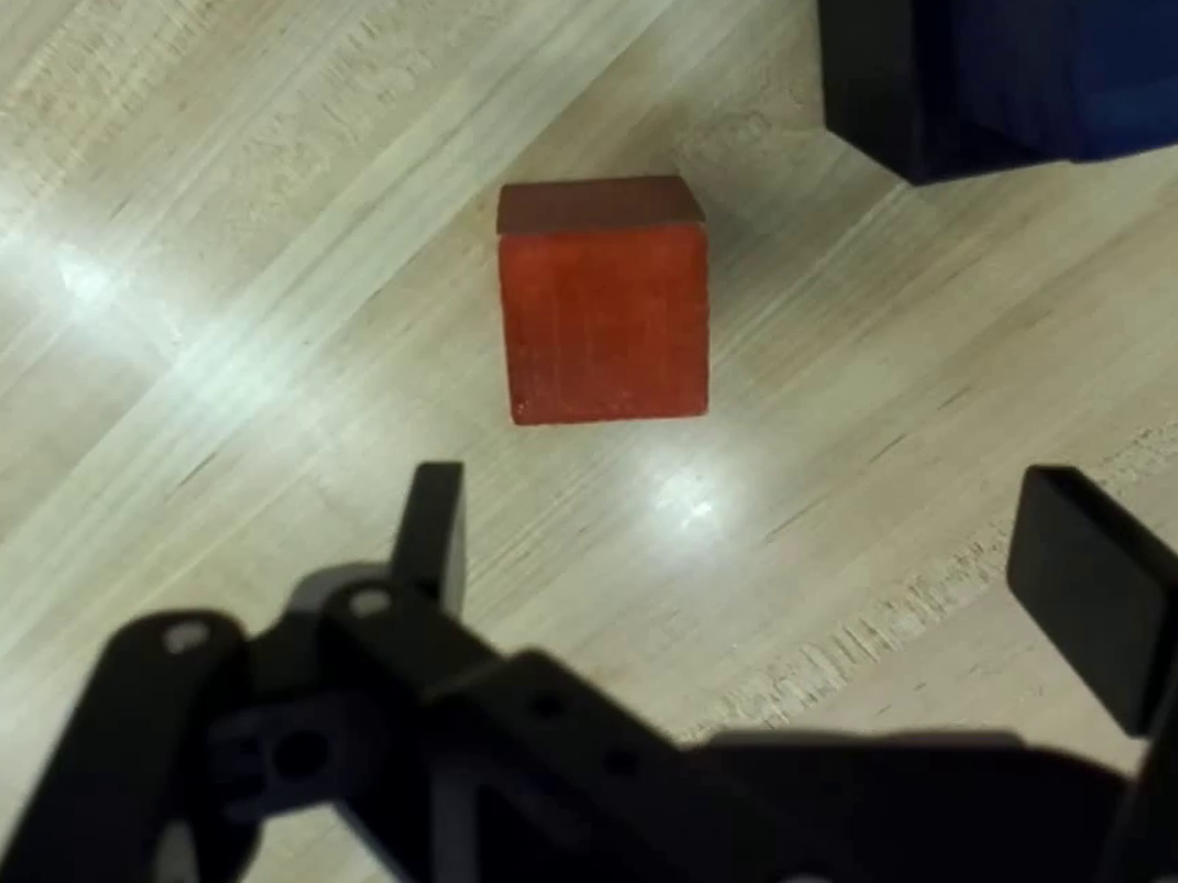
Input: From this photo, how wide is the red cube at (606, 324)?
Options: 75 mm | 49 mm | 113 mm
Output: 49 mm
